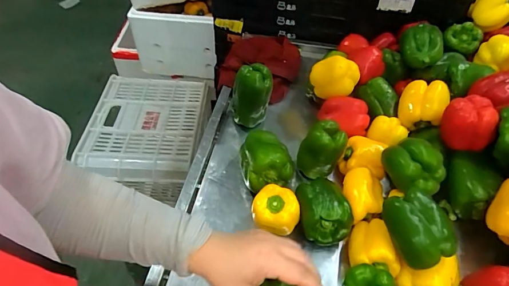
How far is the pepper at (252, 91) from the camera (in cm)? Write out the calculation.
Endpoints: (258, 62), (243, 126)
True size ≈ 13.1 cm
Size in the image = √((258 − 243)² + (126 − 62)²) = 66 px
Focal length ≈ 350 px
Depth = focal length × true size ÷ size in the image = 350 × 13.1 ÷ 66 = 69.5 cm
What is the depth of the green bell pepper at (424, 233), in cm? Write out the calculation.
Endpoints: (405, 193), (436, 264)
True size ≈ 10.7 cm
Size in the image = √((436 − 405)² + (264 − 193)²) = 77 px
Depth = focal length × true size ÷ size in the image = 350 × 10.7 ÷ 77 = 48.6 cm
